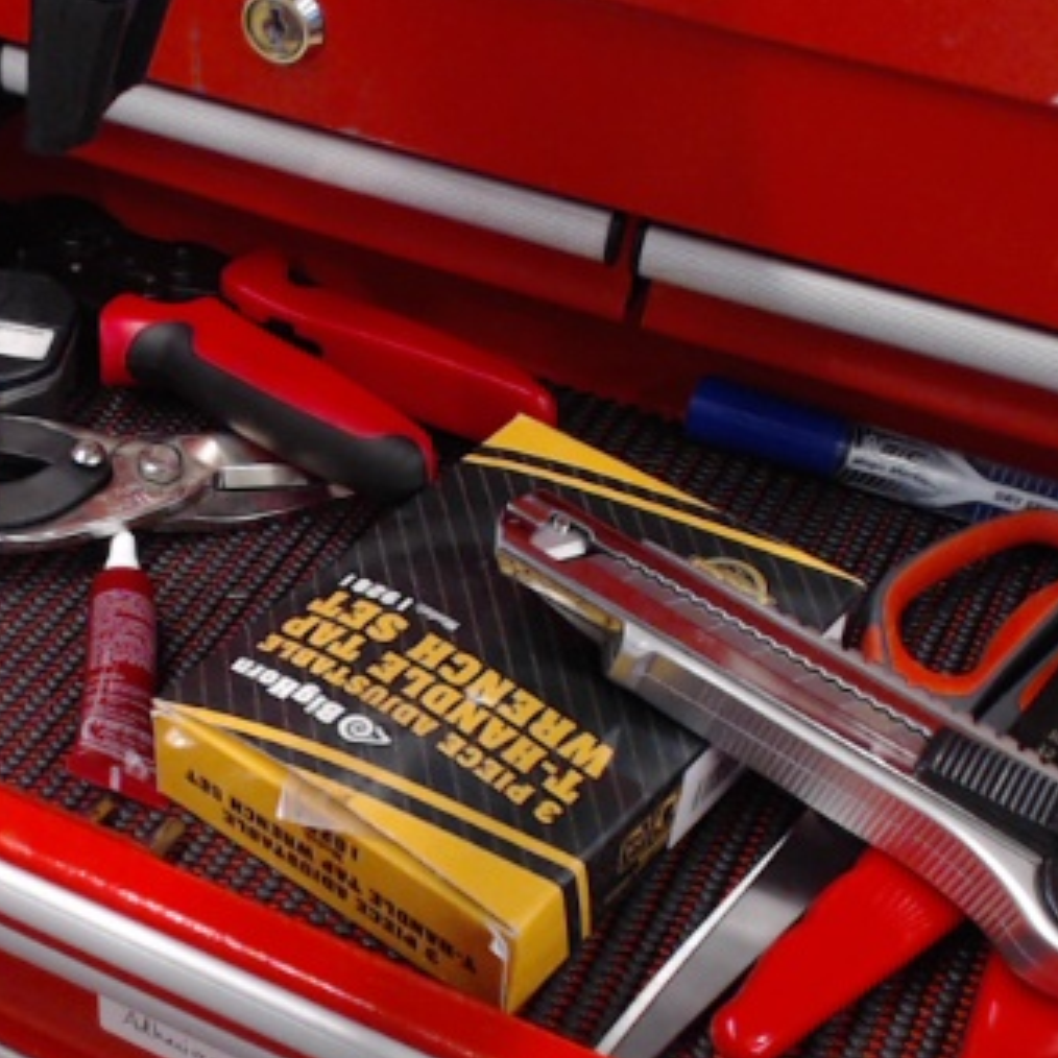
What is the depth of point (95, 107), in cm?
31.1
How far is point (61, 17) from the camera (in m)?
0.297
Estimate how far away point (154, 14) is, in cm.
31.8
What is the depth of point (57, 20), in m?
0.298
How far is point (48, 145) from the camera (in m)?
0.319
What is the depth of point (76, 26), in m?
0.297
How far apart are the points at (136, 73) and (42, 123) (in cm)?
2.3
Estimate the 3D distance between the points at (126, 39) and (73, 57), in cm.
2.5
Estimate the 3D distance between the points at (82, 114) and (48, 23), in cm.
1.7
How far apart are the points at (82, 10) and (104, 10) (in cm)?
0.4
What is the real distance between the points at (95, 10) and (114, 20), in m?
0.003
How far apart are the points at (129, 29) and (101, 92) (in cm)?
2.1
